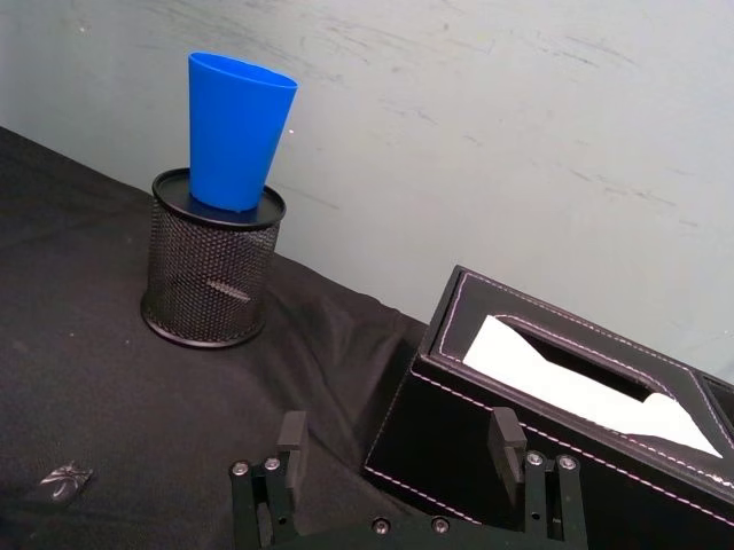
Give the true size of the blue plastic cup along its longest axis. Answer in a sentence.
The actual length of the blue plastic cup is close to 9.4 centimetres.
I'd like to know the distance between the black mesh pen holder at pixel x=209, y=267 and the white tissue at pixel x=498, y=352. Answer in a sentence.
The distance from the black mesh pen holder at pixel x=209, y=267 to the white tissue at pixel x=498, y=352 is 17.5 centimetres.
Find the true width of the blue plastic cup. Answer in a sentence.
Edge to edge, the blue plastic cup spans 5.1 centimetres.
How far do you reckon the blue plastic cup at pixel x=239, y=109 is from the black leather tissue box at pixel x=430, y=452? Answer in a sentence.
The segment joining the blue plastic cup at pixel x=239, y=109 and the black leather tissue box at pixel x=430, y=452 has a length of 20.9 centimetres.
